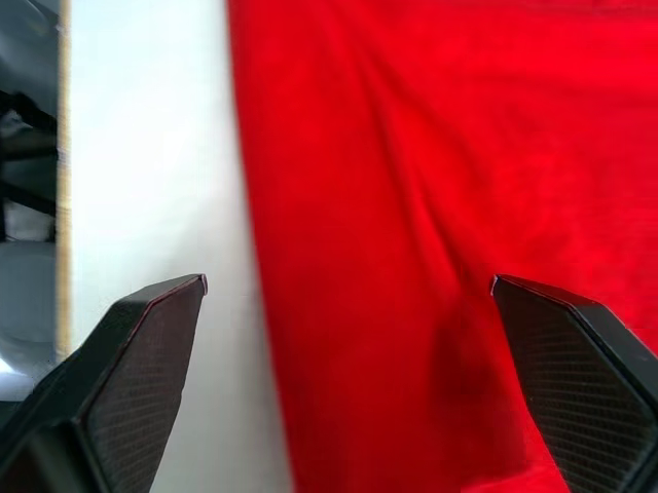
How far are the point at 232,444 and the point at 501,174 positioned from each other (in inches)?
4.17

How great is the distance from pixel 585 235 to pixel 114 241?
143 millimetres

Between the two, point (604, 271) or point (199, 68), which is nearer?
point (604, 271)

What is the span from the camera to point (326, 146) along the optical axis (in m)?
0.137

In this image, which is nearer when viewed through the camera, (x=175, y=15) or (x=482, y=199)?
(x=482, y=199)

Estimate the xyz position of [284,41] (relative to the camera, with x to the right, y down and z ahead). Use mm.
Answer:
(-17, -77, 153)

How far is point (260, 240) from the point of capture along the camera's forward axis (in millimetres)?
124

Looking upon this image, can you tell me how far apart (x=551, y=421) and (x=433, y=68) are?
11.6 centimetres

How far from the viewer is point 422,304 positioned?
0.354 feet

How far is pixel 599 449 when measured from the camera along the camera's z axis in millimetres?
63

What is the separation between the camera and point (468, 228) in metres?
0.118

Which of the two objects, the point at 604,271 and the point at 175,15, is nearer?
the point at 604,271

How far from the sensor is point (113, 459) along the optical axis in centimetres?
5.9

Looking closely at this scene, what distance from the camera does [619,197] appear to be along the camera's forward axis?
12.0cm

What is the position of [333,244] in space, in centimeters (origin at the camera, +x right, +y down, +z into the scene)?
(0.2, 0.0, 12.2)

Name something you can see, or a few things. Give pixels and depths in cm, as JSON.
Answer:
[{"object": "red cloth", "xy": [432, 225], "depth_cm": 12.1}]

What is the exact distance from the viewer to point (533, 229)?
0.117 metres
